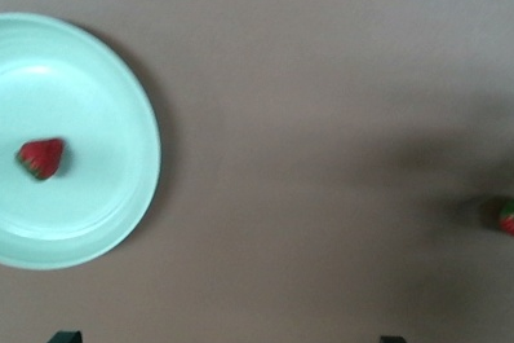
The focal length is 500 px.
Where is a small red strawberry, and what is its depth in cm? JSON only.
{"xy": [39, 155], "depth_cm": 37.8}
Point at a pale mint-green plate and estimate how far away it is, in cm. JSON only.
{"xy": [4, 80], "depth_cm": 38.8}
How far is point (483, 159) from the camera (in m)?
0.420
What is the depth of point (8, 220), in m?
0.417
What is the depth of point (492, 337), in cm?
47.0
